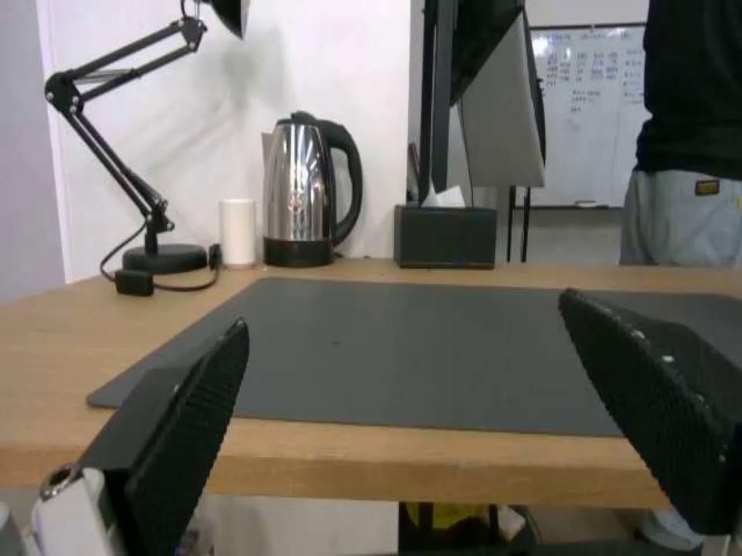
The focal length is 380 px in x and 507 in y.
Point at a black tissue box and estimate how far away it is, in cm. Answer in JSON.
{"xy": [433, 238], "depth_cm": 76.5}
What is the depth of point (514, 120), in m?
1.746
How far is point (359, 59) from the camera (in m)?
0.826
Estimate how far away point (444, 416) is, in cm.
25.5
